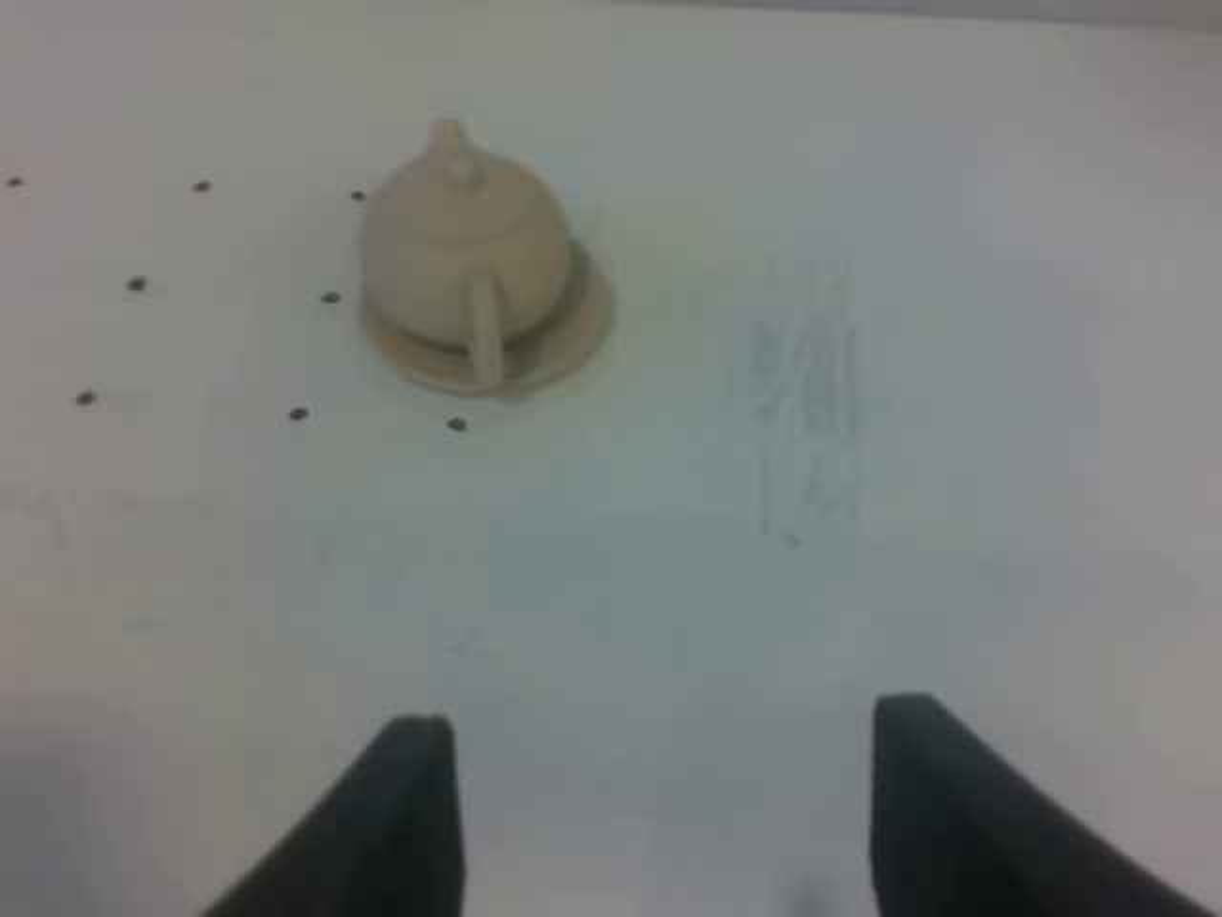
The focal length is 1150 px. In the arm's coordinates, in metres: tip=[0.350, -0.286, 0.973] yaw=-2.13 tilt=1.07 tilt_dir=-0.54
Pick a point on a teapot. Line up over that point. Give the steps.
Teapot: pixel (463, 234)
Where the gripper would land: below the picture
Error right in the picture ≈ -0.065 m
Error up in the picture ≈ 0.296 m
Picture right, in the arm's axes = (cos(yaw), sin(yaw)) = (cos(-2.13), sin(-2.13)) = (-0.531, -0.848)
Picture up, in the arm's axes = (-sin(yaw), cos(yaw)) = (0.848, -0.531)
Move = error right × picture right + error up × picture up = -0.065 × (-0.531, -0.848) + 0.296 × (0.848, -0.531) = (0.286, -0.102) m
New position = tip + move = (0.350, -0.286) + (0.286, -0.102) = (0.636, -0.388) m
Length of the move = √(0.286² + (-0.102)²) = 0.304 m
Lined up before moving (within 0.02 m)? 0.304 ≥ 0.02, so no
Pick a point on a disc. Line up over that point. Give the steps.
Disc: pixel (583, 319)
Where the gripper would land: below the picture
Error right in the picture ≈ -0.021 m
Error up in the picture ≈ 0.307 m
Picture right, in the arm's axes = (cos(yaw), sin(yaw)) = (cos(-2.13), sin(-2.13)) = (-0.531, -0.848)
Picture up, in the arm's axes = (-sin(yaw), cos(yaw)) = (0.848, -0.531)
Move = error right × picture right + error up × picture up = -0.021 × (-0.531, -0.848) + 0.307 × (0.848, -0.531) = (0.271, -0.145) m
New position = tip + move = (0.350, -0.286) + (0.271, -0.145) = (0.621, -0.431) m
Length of the move = √(0.271² + (-0.145)²) = 0.307 m
Lined up before moving (within 0.02 m)? 0.307 ≥ 0.02, so no
